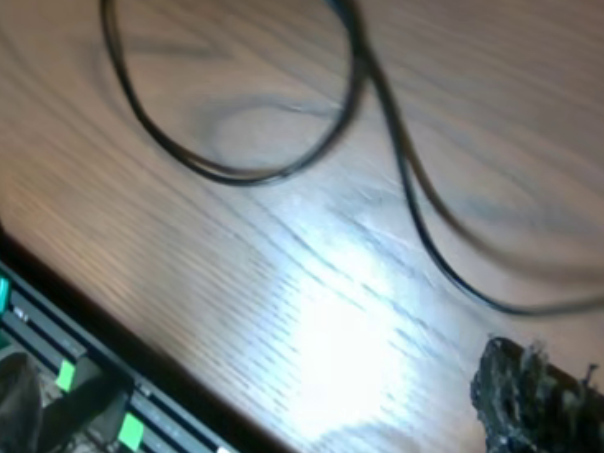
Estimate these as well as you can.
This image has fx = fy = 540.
Guess how far the spot at pixel (124, 0) is from the lens.
0.310 m
depth from camera for the spot at pixel (404, 386)
0.295 m
Out of the spot at pixel (170, 396) and the spot at pixel (390, 160), which is closer in?
The spot at pixel (390, 160)
Check if the spot at pixel (22, 134) is closer to camera than the spot at pixel (376, 330). (yes/no)
No
Depth to the spot at pixel (35, 214), please.
0.381 m
Find the real distance, not the image one, between the spot at pixel (404, 386) and the spot at pixel (170, 396).
0.149 m
